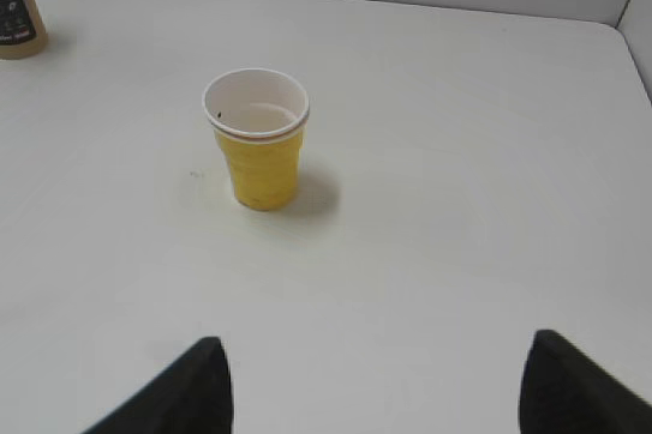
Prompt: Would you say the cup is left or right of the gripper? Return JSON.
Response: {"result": "left"}

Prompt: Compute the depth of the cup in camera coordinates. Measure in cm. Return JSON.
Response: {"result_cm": 38}

